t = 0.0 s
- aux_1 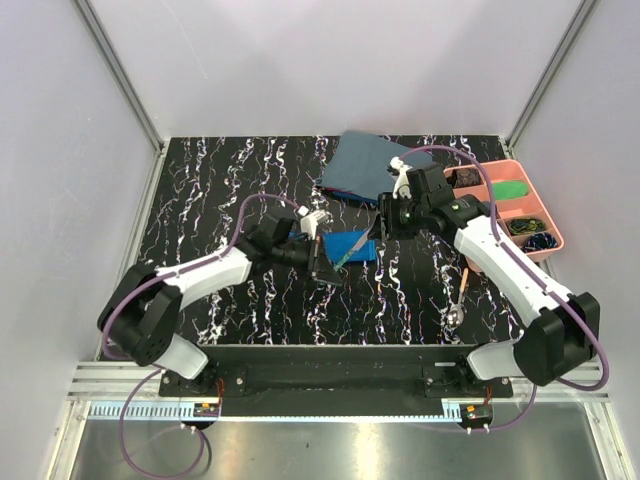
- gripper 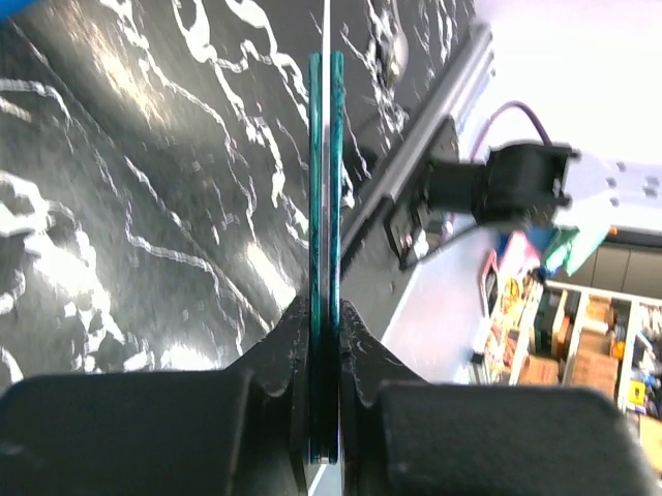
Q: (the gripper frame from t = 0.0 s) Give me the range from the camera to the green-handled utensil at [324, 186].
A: 4.0 inches
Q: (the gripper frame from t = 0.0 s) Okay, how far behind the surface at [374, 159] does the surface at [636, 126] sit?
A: 9.7 inches
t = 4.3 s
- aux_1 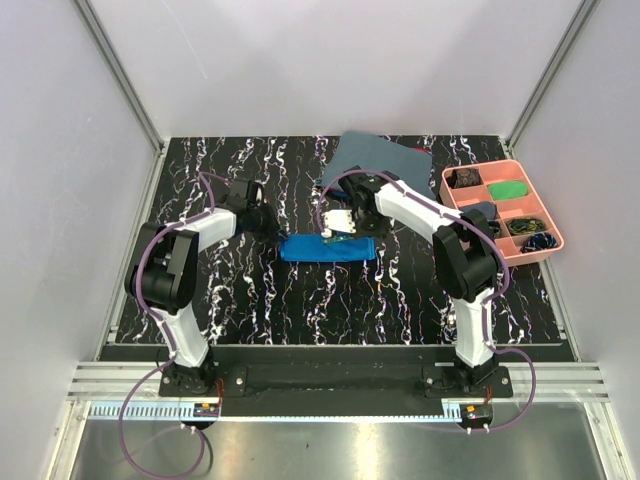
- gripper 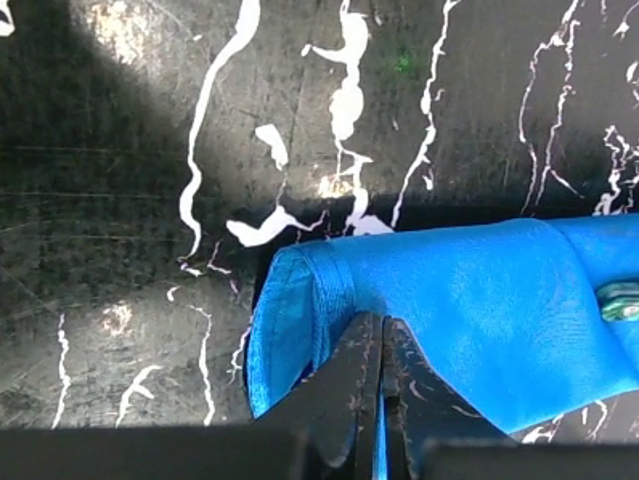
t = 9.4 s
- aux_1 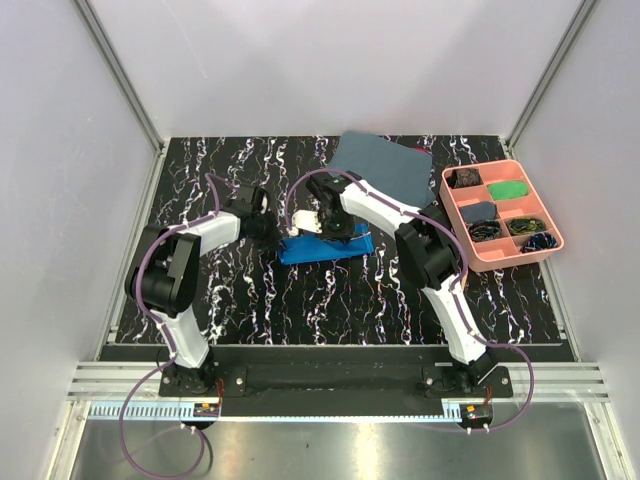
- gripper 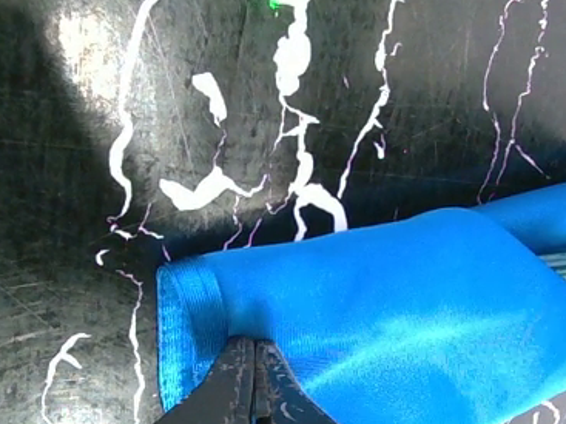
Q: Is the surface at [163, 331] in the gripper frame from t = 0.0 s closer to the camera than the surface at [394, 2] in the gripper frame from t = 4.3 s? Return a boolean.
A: false
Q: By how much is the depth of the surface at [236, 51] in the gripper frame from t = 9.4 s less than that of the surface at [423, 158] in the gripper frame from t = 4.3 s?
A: 1.5 inches
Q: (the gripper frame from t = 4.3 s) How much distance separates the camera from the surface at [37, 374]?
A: 5.5 inches
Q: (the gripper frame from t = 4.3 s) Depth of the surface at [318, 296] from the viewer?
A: 5.8 inches
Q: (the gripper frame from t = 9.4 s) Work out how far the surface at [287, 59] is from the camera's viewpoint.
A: 5.2 inches
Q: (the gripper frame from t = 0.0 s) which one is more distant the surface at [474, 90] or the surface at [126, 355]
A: the surface at [474, 90]
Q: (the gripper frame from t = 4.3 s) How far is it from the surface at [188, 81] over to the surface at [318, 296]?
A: 2.2 inches
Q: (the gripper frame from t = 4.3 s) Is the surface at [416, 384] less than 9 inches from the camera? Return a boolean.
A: true
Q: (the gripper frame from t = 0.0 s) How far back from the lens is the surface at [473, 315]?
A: 30.4 inches
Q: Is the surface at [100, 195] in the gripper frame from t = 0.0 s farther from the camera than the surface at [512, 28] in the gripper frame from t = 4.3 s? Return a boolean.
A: true
